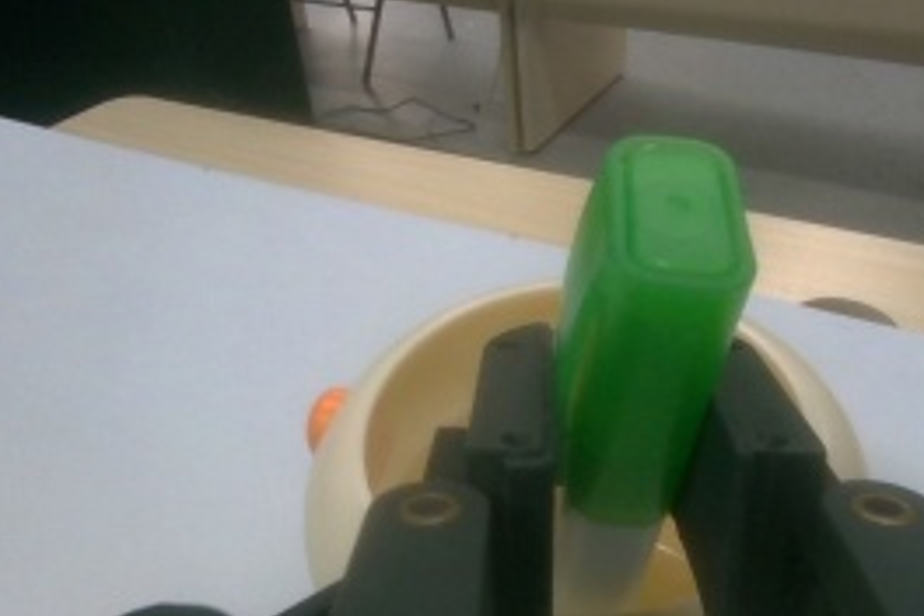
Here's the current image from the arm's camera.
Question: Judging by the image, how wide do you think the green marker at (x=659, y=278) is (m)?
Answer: Approx. 0.018 m.

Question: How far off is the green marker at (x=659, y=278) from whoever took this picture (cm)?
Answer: Approx. 7.3 cm.

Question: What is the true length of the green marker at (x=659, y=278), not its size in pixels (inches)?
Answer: Approx. 2.2 in.

